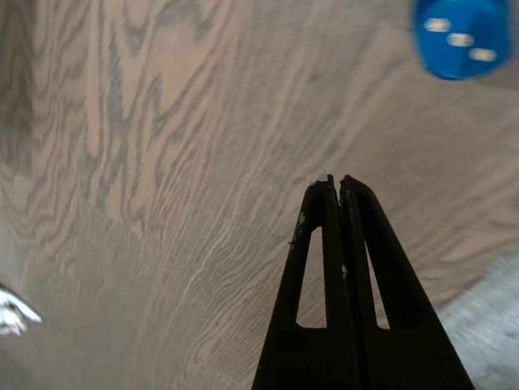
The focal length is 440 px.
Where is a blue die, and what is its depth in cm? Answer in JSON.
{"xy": [459, 11], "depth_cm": 23.0}
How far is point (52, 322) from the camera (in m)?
0.87
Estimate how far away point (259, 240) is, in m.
0.49
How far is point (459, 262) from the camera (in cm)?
40.3
